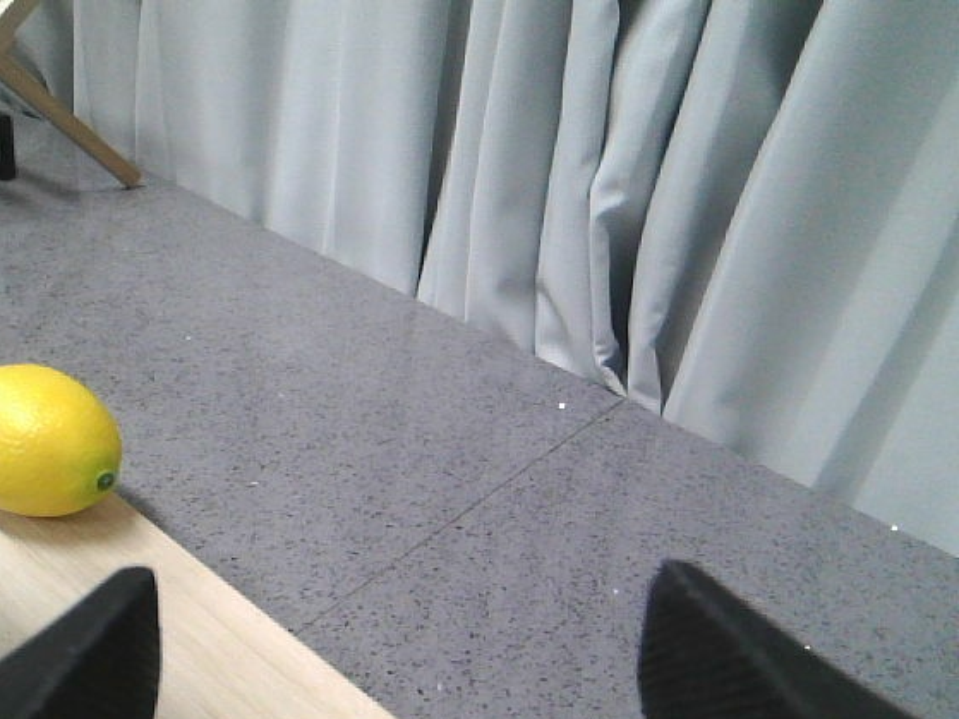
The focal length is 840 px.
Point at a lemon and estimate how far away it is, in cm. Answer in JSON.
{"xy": [30, 438], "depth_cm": 35.2}
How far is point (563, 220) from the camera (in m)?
0.586
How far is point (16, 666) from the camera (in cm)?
8.5
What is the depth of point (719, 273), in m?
0.532
